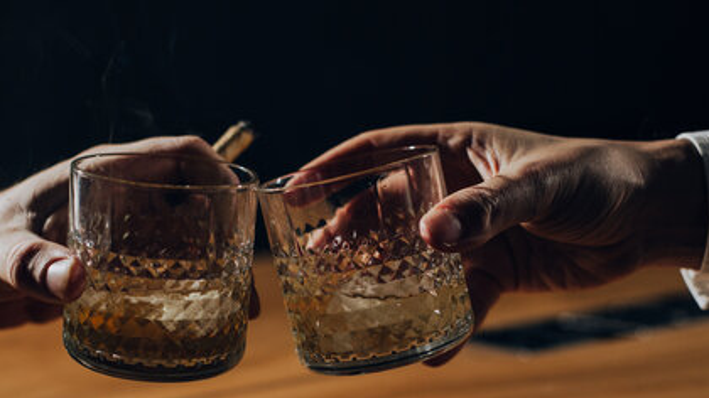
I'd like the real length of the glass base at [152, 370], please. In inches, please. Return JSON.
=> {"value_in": 3.0}
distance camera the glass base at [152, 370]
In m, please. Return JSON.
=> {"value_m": 0.620}
